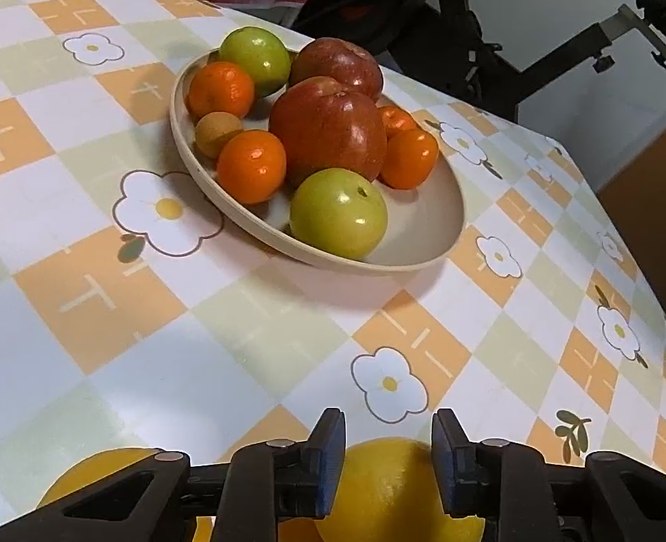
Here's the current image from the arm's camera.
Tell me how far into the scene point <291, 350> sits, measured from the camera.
22.5 centimeters
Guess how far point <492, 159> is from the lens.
46.4 centimeters
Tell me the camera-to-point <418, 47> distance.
124.6 centimeters
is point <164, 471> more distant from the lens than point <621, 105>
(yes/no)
no
